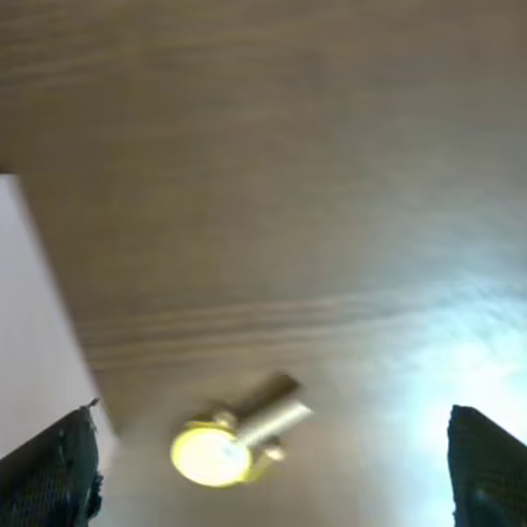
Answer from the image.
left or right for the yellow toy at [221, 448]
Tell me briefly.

Going by the photo, left.

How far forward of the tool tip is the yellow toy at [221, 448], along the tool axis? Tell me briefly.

Approximately 6.3 in.

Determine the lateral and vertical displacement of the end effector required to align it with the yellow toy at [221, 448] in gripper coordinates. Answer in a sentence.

It's 1.0 in to the left and 6.7 in down.

